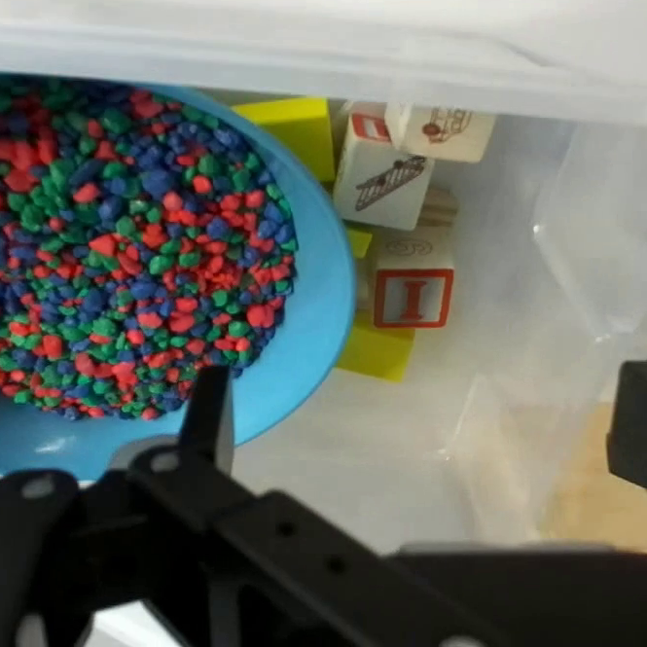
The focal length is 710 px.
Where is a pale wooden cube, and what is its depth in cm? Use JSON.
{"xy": [383, 173], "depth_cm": 25.2}
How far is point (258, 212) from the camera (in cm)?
24.1
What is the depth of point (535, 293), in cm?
34.5
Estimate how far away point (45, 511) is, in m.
0.101
